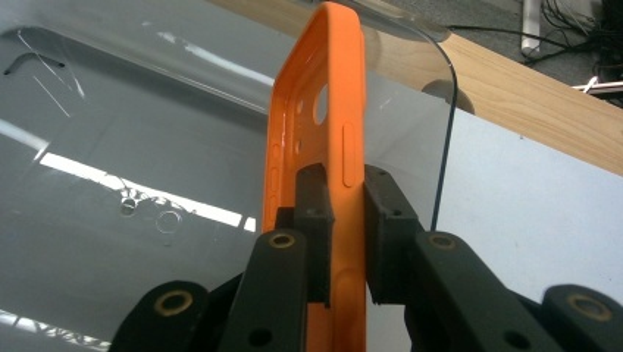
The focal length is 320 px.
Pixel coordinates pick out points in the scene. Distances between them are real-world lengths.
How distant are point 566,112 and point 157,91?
35.0cm

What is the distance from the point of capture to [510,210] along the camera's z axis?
0.725 ft

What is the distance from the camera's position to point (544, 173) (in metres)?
0.24

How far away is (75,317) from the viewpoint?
14.6 centimetres

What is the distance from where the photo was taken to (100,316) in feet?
0.48

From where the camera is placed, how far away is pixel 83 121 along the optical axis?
0.17 m

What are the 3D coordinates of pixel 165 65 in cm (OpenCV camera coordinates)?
(-9.0, -6.9, 19.7)

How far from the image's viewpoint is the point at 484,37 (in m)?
1.27

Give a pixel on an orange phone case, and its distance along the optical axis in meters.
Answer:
(328, 123), 0.098 meters

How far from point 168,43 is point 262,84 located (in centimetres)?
6.5

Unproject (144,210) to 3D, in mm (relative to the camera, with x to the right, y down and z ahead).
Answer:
(-87, 18, 167)

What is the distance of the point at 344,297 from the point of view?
8.5 centimetres

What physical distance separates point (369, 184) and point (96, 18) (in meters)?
0.21

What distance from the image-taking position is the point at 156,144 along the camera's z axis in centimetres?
18.0

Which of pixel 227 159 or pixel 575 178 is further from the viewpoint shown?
pixel 575 178

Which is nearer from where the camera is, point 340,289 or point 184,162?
point 340,289

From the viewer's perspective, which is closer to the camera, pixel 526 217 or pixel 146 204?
pixel 146 204

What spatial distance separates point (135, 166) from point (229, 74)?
0.08 m
